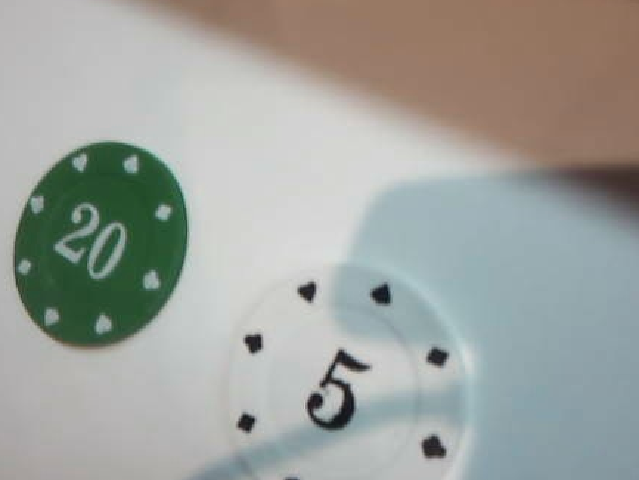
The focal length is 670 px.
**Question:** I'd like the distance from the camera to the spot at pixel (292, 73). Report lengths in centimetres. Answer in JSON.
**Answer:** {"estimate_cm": 11.7}

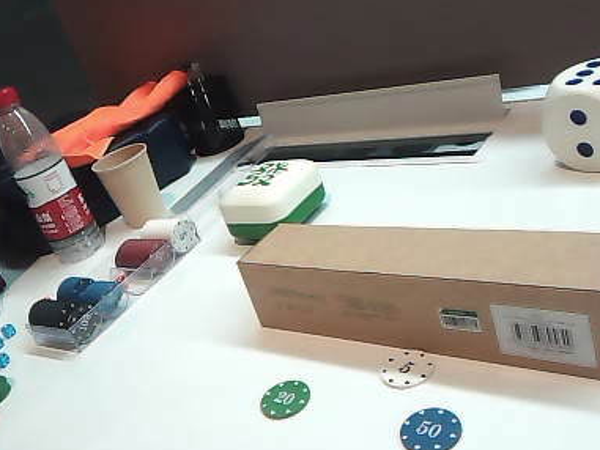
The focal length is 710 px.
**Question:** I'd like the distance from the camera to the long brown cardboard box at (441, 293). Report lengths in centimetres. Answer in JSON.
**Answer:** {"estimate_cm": 49.1}

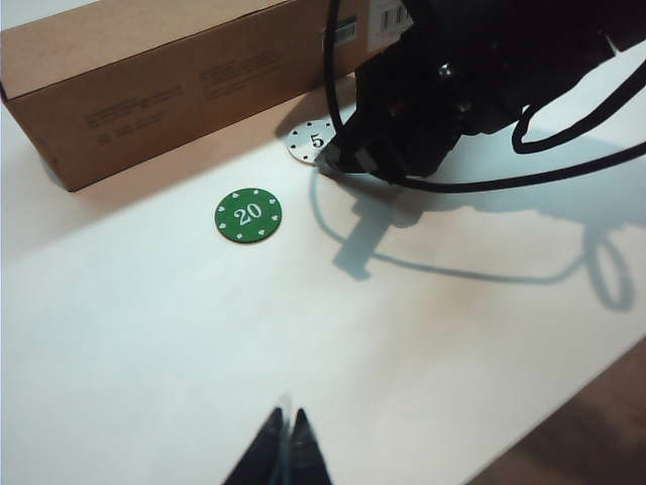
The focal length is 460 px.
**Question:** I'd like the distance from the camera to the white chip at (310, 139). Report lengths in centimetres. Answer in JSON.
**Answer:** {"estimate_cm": 29.6}

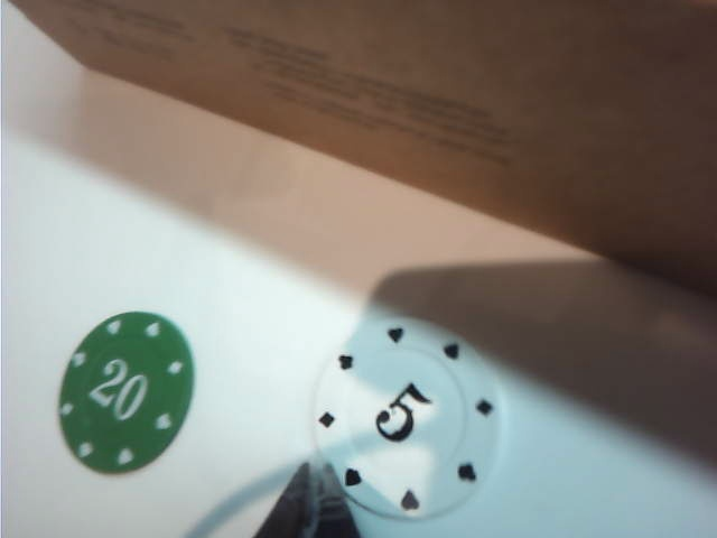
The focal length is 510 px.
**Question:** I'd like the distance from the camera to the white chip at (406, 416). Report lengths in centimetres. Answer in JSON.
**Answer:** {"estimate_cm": 10.4}

